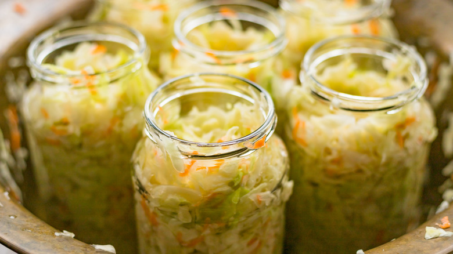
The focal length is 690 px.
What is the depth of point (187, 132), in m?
0.43
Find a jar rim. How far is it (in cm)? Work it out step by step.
Pixel: (235, 142)
Endpoints: (144, 109), (276, 116)
Apparent size = √((276 - 144)² + (116 - 109)²) = 132 px
True size ≈ 7.9 cm
Depth = focal length × true size / apparent size = 690 × 7.9 / 132 = 41.3 cm
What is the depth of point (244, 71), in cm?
49.7
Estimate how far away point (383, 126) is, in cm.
45.6
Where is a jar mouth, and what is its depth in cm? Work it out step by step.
Pixel: (203, 87)
Endpoints: (145, 106), (275, 115)
Apparent size = √((275 - 145)² + (115 - 106)²) = 130 px
True size ≈ 8.2 cm
Depth = focal length × true size / apparent size = 690 × 8.2 / 130 = 43.5 cm
